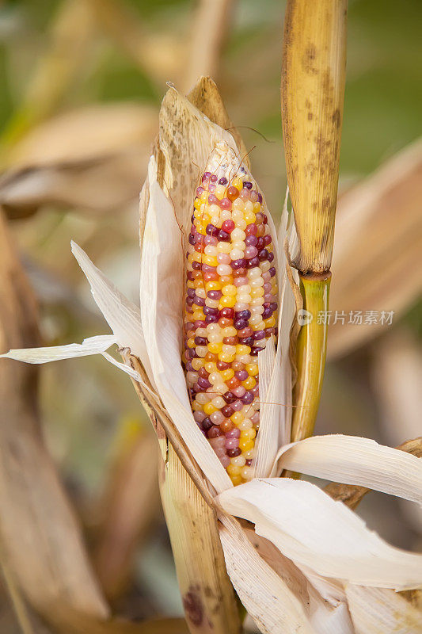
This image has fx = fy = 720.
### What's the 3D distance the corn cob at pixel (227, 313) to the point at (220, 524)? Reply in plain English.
About 91 mm, straight-line.

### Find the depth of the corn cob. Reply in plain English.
It's roughly 284 mm from the lens.

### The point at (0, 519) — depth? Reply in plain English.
The camera is 378 mm from the point at (0, 519).

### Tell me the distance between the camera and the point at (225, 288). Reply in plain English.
It's roughly 282 mm from the lens.

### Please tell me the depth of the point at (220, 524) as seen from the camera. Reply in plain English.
304 mm.

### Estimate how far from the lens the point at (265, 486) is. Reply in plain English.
It's 290 mm away.

